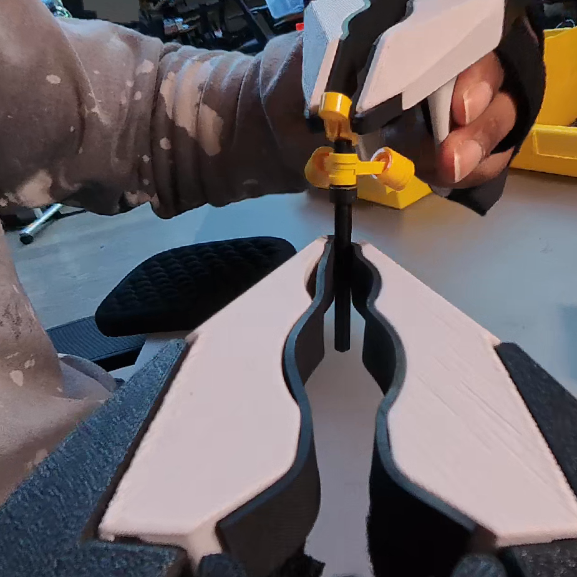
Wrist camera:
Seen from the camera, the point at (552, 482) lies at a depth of 65 mm.
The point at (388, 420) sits 78 mm from the camera.
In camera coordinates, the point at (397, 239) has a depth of 451 mm.
